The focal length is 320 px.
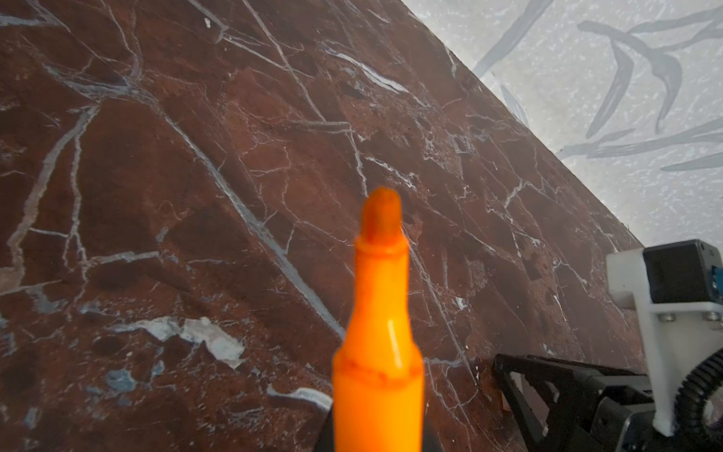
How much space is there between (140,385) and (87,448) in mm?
23

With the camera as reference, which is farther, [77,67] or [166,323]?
[77,67]

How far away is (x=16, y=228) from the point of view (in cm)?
14.4

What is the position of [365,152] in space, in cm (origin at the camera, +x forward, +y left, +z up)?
(27.8, -0.4, 5.9)

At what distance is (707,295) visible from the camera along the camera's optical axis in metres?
0.15

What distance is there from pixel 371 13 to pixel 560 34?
277 mm

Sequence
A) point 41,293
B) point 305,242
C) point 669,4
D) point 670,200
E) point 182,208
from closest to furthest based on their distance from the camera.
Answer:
point 41,293 → point 182,208 → point 305,242 → point 669,4 → point 670,200

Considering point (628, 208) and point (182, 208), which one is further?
point (628, 208)

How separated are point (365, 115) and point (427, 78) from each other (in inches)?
5.77

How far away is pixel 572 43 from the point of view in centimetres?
44.9

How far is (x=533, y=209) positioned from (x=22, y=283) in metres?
0.44

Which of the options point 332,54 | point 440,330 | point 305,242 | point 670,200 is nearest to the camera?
point 305,242

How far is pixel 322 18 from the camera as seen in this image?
33.3cm

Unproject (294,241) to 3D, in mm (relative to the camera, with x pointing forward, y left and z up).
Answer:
(208, 42, -9)

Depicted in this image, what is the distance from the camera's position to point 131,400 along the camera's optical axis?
0.14m

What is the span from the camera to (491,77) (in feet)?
1.68

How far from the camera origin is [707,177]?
1.650 feet

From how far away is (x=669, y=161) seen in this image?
506mm

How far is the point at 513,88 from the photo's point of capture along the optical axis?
1.680 ft

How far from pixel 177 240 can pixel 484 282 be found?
0.24m

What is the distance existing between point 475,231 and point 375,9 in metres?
0.28

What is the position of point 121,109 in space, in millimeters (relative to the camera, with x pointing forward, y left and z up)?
(188, 133, 61)

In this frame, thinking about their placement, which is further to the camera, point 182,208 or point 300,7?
point 300,7
